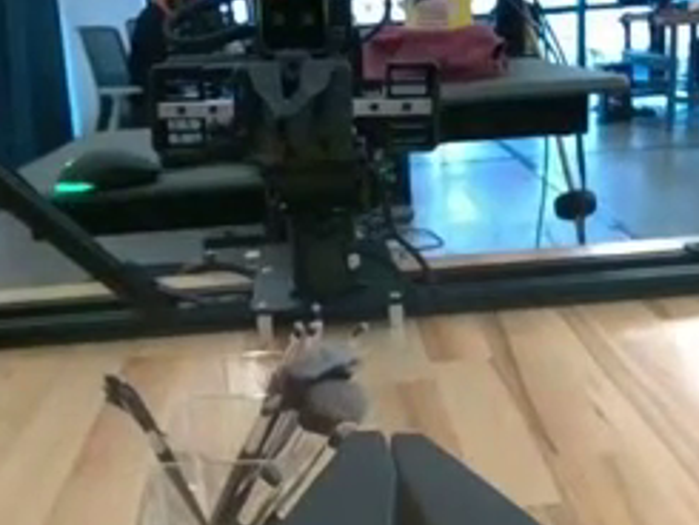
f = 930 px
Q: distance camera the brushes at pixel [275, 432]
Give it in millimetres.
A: 366 mm
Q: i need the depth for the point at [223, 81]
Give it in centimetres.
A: 59.0 cm
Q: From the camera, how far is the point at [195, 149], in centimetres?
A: 59.6 cm
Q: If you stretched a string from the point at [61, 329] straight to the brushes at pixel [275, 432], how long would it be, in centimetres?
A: 44.2 cm
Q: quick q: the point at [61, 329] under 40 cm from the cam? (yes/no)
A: no
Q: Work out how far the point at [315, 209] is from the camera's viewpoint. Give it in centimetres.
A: 74.4 cm
